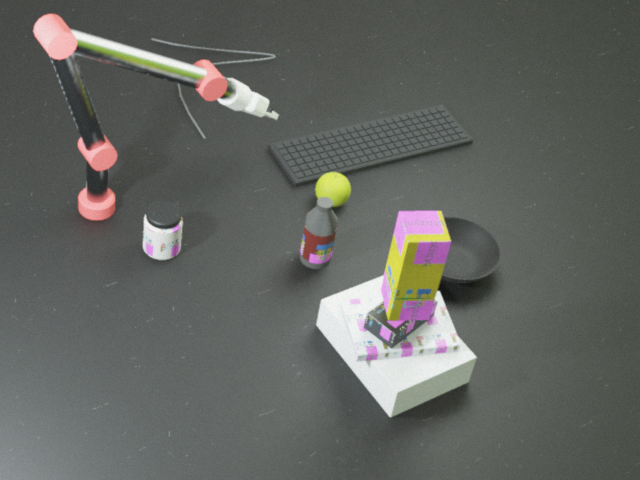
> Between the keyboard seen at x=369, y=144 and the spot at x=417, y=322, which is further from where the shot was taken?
the keyboard seen at x=369, y=144
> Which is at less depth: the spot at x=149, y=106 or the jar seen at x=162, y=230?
the jar seen at x=162, y=230
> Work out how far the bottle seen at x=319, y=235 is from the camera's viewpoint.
7.8 ft
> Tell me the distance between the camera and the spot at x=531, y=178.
9.0 ft
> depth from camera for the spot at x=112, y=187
8.3 ft
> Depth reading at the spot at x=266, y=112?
8.3 ft
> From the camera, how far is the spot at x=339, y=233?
8.3 ft
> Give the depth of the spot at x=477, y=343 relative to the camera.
7.8 ft
